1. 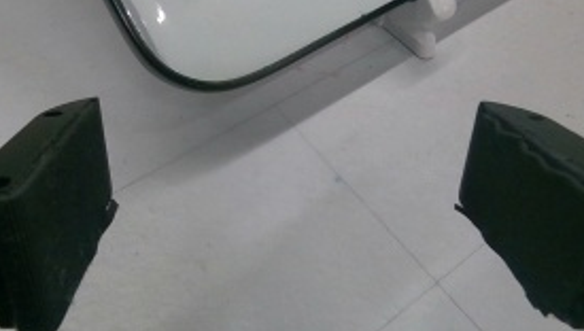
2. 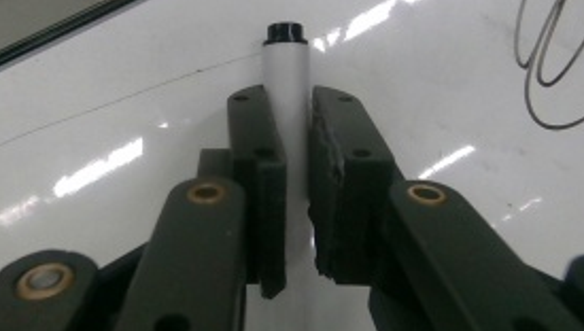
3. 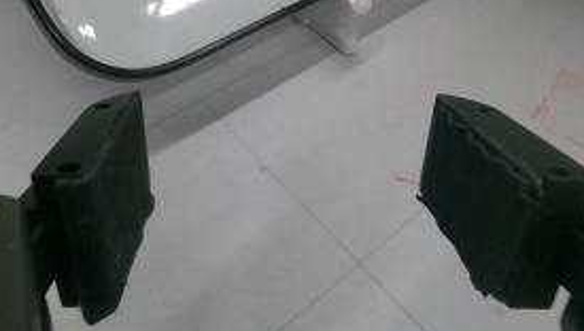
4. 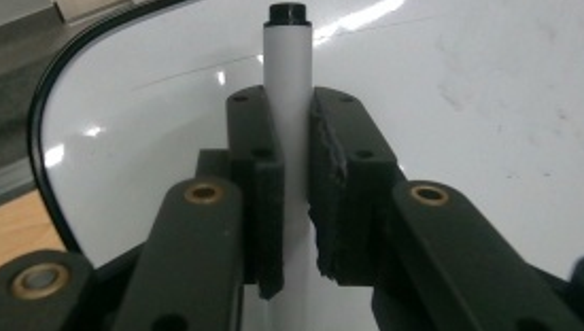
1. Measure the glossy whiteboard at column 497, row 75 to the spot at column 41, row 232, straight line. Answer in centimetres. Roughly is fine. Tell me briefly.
About 33 centimetres.
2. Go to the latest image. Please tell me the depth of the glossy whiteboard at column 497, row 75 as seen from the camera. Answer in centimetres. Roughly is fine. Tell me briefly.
Depth: 15 centimetres.
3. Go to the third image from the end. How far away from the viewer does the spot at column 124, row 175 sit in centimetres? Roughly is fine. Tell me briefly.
About 11 centimetres from the camera.
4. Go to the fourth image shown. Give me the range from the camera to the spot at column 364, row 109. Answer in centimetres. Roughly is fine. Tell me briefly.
Depth: 10 centimetres.
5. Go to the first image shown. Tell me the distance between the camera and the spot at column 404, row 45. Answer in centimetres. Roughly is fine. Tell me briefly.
Its depth is about 22 centimetres.
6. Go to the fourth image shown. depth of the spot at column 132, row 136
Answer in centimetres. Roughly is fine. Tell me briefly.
Roughly 11 centimetres from the viewpoint.
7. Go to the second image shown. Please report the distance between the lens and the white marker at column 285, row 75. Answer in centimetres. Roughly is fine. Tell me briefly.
Around 10 centimetres.
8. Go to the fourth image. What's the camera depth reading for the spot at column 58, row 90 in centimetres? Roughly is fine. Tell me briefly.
10 centimetres.
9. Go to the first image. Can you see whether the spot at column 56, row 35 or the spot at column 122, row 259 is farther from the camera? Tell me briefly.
I'd go with the spot at column 56, row 35.
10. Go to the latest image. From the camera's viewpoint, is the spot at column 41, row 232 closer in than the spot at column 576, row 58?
No
